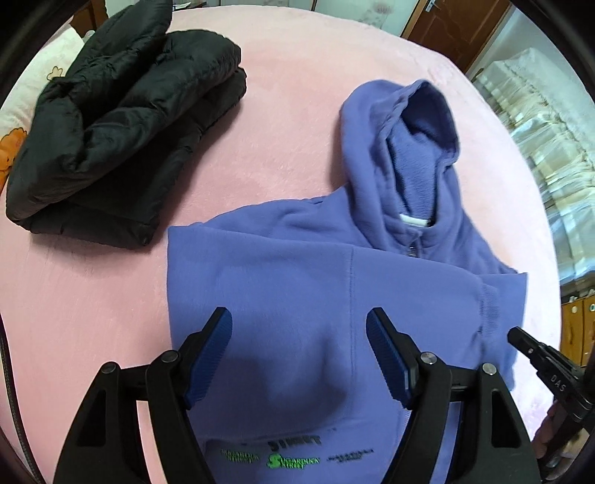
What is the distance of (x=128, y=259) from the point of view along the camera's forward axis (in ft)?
0.550

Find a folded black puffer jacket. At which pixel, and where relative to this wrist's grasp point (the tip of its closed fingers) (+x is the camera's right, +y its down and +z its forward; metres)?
(123, 123), offset (-0.111, -0.117, -0.033)

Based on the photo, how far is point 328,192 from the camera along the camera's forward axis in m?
0.224

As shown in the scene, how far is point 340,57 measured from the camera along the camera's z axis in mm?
372

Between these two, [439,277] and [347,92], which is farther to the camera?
[347,92]

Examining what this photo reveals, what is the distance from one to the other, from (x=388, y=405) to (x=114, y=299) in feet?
0.832

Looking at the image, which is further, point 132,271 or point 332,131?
point 332,131

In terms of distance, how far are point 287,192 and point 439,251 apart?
17.2 centimetres

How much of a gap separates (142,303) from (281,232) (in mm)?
136

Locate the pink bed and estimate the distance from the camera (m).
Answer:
[290,112], 0.261 m

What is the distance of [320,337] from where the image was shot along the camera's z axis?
153 mm

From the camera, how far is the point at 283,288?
161mm

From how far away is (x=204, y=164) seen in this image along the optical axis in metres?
0.212

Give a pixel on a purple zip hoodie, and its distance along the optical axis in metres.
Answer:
(298, 268), 0.167 metres

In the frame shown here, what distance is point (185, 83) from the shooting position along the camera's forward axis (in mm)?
123

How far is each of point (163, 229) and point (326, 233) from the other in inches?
5.82

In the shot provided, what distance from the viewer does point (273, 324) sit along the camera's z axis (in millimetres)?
152

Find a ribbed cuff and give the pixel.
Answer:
(491, 309)

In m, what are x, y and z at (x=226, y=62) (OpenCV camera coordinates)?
(-0.067, -0.181, 0.155)

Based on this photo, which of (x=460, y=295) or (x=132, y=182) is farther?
(x=460, y=295)

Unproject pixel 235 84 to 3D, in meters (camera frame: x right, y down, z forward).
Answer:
(-0.069, -0.189, 0.201)
